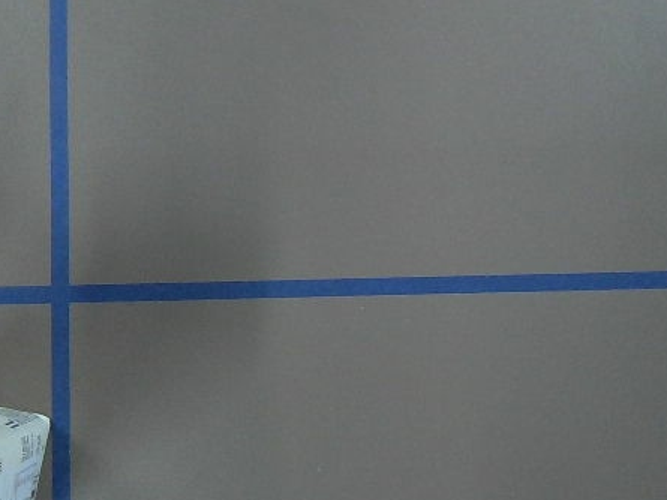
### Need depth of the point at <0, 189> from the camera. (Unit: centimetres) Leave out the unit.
40.2

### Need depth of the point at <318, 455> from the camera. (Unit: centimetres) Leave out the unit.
38.9

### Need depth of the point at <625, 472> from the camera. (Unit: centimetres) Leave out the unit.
38.8

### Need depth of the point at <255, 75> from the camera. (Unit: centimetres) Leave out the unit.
40.8

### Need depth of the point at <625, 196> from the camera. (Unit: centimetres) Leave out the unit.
40.2

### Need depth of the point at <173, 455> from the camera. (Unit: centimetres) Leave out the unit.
38.9

